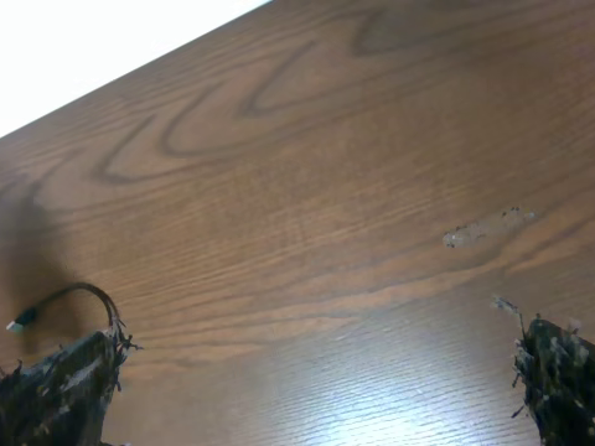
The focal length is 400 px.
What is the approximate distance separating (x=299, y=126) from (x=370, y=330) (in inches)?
8.57

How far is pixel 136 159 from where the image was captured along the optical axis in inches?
18.58

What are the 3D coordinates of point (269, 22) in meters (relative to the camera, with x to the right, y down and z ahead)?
(-0.030, -0.218, 0.437)

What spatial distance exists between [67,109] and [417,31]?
422mm

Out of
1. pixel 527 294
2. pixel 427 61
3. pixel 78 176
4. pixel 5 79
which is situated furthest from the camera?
pixel 78 176

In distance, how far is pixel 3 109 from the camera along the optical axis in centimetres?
47.8

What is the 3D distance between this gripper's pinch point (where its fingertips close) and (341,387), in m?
0.326

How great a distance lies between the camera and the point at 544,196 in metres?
0.354

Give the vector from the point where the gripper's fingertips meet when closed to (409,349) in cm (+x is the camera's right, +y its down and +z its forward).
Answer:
(10.4, 8.6, 28.2)

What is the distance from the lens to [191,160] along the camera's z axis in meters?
0.453

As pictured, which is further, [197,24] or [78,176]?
[78,176]

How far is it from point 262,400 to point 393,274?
18.7 centimetres

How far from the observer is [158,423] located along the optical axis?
44.4 cm

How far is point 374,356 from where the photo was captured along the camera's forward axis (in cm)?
38.5

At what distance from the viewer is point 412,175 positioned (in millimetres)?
387

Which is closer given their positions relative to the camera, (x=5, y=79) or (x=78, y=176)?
(x=5, y=79)

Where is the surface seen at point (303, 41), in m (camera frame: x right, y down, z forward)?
(0.006, -0.193, 0.425)

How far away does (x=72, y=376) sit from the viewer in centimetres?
8.0

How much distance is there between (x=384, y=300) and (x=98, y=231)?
13.36 inches

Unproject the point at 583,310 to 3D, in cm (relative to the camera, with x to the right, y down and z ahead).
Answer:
(24.8, 7.6, 34.0)

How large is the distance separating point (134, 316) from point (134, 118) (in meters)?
0.230

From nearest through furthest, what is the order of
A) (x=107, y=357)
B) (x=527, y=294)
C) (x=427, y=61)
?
(x=107, y=357), (x=527, y=294), (x=427, y=61)

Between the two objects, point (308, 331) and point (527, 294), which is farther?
point (308, 331)

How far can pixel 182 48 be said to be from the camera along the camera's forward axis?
464 mm

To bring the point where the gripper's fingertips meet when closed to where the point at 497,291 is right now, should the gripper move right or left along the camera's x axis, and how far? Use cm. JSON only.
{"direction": "right", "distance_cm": 18.0}

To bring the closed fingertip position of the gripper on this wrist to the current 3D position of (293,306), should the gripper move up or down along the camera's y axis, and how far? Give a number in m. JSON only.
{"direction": "down", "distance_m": 0.051}

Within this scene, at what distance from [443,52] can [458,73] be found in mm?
26
